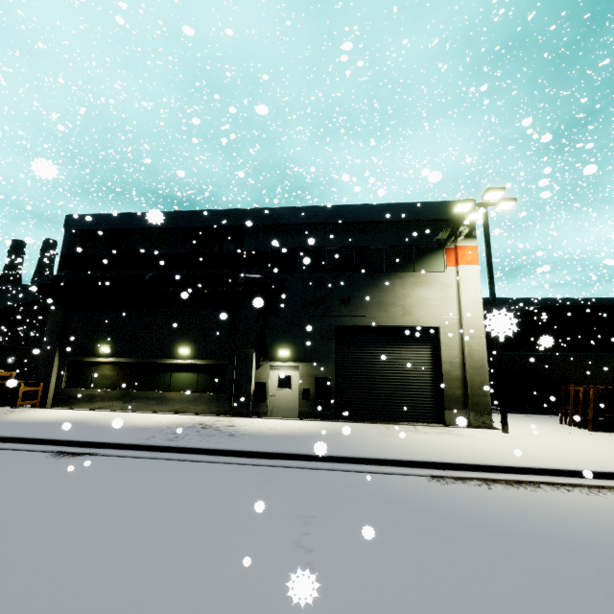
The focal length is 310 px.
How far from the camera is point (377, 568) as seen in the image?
4.03 meters

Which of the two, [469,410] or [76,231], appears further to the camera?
[76,231]

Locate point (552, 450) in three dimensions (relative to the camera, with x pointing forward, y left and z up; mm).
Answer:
(9492, -7579, -4435)

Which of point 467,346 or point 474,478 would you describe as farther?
point 467,346

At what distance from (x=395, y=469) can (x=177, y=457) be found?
5.86m

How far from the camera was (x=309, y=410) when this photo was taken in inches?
582

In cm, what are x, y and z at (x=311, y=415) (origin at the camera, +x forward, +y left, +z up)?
(1471, -21, -522)

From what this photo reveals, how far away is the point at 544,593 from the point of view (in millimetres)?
3650

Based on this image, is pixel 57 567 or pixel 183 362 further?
pixel 183 362

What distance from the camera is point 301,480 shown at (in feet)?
23.5

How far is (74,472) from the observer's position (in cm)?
727

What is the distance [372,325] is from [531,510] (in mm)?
9835

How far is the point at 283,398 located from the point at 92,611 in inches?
472

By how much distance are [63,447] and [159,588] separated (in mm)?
7872

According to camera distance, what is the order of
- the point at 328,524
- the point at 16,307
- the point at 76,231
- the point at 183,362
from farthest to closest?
the point at 16,307
the point at 76,231
the point at 183,362
the point at 328,524

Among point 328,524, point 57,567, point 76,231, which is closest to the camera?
point 57,567

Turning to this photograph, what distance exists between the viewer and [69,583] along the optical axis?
3.61 m

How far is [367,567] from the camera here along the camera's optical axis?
4.05 metres

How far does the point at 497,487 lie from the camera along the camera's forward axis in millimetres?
6992

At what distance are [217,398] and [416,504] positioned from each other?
11.5 meters

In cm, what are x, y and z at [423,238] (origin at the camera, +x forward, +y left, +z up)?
(1579, -599, 353)

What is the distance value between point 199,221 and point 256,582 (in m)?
16.7

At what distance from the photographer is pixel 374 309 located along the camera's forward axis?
15359mm
